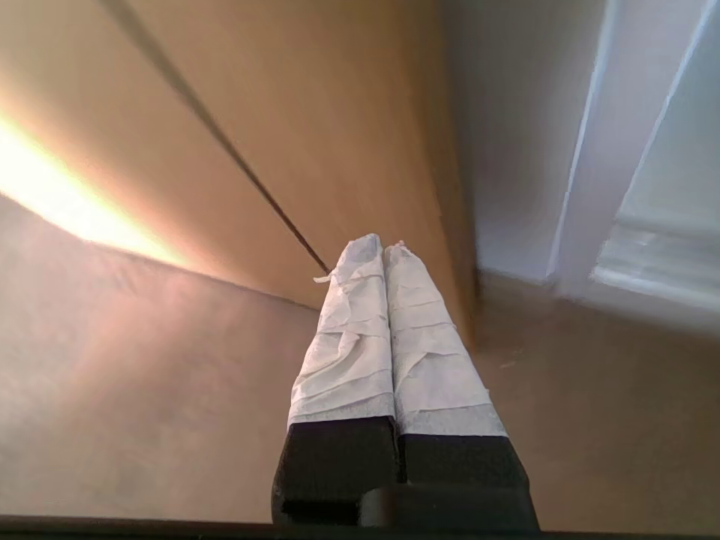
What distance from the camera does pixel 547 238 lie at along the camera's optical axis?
1.889 feet

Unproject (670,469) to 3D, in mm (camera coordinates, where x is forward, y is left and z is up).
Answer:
(615, -381, -246)

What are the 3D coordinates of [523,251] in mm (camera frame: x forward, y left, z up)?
(622, -202, 23)

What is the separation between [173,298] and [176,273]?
4.8 cm

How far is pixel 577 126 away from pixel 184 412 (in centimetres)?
68.7

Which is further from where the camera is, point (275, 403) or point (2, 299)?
point (2, 299)

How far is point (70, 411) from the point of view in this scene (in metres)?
0.83

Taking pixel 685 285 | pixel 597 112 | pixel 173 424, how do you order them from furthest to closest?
pixel 173 424 > pixel 685 285 > pixel 597 112

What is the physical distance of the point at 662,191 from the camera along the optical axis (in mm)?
682

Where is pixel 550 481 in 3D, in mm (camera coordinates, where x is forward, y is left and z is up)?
(638, -244, -273)

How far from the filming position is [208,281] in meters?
0.85

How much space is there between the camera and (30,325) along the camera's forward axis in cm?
92.4

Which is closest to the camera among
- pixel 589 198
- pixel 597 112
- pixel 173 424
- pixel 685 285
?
pixel 597 112

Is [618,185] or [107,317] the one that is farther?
[107,317]

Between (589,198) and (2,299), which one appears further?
(2,299)

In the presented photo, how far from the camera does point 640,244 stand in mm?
661

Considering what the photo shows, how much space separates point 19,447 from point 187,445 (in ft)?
1.13

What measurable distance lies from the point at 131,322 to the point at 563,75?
0.80m

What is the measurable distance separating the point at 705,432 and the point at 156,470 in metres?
0.77

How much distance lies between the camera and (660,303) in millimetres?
647

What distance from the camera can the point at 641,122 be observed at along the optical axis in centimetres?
37.5

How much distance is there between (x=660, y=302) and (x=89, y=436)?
89.5cm

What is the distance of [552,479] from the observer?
638 mm
